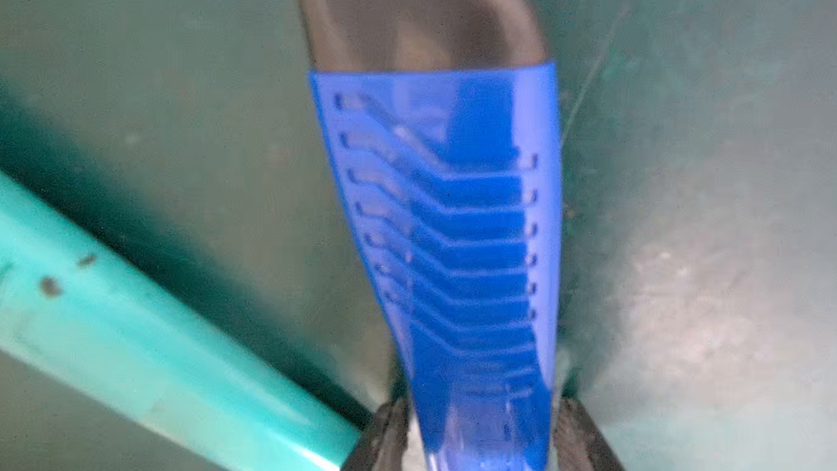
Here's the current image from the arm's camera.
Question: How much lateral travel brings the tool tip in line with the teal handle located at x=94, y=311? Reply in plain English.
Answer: The lateral move that lines the hand up with the teal handle located at x=94, y=311 is 0.071 meters left.

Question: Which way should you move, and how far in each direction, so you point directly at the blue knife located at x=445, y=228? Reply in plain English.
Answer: To center the blue knife located at x=445, y=228 on the tool axis, the gripper moves 0.008 meters left and 0.055 meters up.

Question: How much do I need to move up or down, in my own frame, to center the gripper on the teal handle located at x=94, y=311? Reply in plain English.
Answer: The up/down offset of the teal handle located at x=94, y=311 from the tool axis, in the gripper frame, is 0.038 meters up.

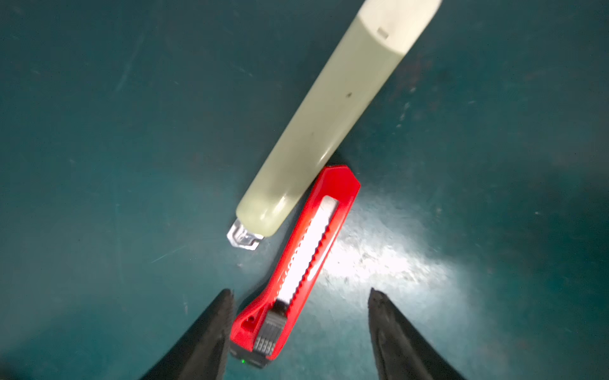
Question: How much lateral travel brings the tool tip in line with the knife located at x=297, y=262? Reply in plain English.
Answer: The lateral move that lines the hand up with the knife located at x=297, y=262 is 0.003 meters left.

